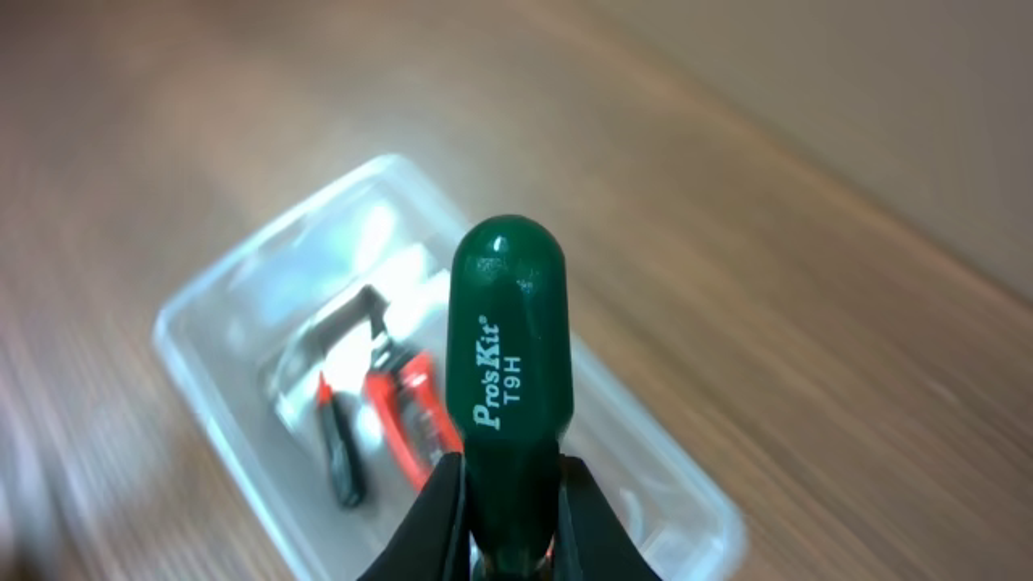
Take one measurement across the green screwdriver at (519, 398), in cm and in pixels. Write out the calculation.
Physical size: about 1.9 cm
Endpoints: (446, 398), (572, 398)
Size in the image = 572 - 446 = 126 px
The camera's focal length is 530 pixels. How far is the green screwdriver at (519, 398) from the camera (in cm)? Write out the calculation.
Depth = focal length * physical size / size in the image = 530 * 1.9 / 126 = 8.0 cm
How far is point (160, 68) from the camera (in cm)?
52.6
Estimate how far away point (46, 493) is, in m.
0.364
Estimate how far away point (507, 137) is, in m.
0.476
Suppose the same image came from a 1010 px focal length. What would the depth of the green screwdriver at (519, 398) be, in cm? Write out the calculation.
Depth = focal length * physical size / size in the image = 1010 * 1.9 / 126 = 15.2 cm
